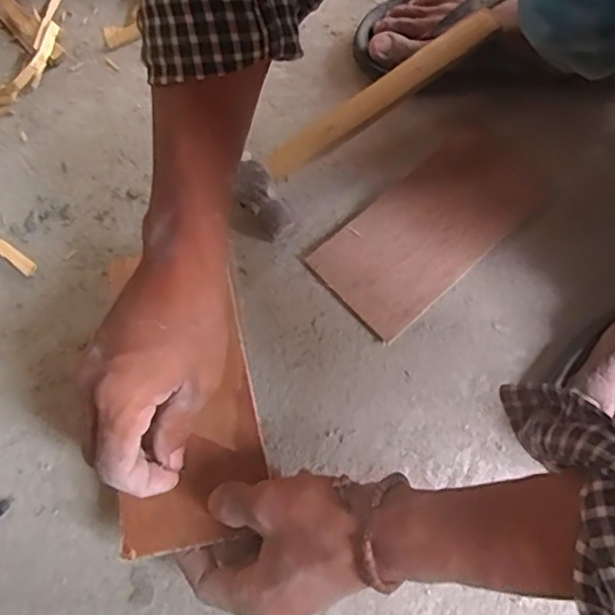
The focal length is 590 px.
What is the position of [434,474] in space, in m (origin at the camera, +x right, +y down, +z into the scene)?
(0.086, 0.112, 0.422)

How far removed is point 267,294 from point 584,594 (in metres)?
0.287

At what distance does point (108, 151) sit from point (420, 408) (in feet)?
1.126

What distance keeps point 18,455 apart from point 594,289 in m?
0.441

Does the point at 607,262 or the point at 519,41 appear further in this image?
the point at 519,41

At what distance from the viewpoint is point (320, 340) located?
1.491 ft

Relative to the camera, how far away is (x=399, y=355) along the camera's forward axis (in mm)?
450

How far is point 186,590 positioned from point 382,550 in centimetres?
16.6

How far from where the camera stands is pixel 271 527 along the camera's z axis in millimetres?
322

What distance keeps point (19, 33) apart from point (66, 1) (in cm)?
6.0

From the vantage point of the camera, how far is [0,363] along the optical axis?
453 millimetres

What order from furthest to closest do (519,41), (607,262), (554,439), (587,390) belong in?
(519,41) → (607,262) → (587,390) → (554,439)

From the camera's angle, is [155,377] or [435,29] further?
[435,29]

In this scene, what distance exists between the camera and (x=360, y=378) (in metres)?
0.444

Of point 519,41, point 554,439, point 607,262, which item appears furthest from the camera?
point 519,41

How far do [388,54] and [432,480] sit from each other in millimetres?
356

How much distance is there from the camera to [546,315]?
45.5 centimetres

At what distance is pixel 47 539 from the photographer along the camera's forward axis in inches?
16.24

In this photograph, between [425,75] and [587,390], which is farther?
[425,75]

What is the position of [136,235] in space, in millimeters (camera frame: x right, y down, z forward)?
(-143, -61, 488)

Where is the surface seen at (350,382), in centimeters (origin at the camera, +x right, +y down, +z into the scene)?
(3.1, 5.3, 44.4)

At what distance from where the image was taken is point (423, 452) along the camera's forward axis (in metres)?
0.427

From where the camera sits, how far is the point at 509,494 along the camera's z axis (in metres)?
0.292
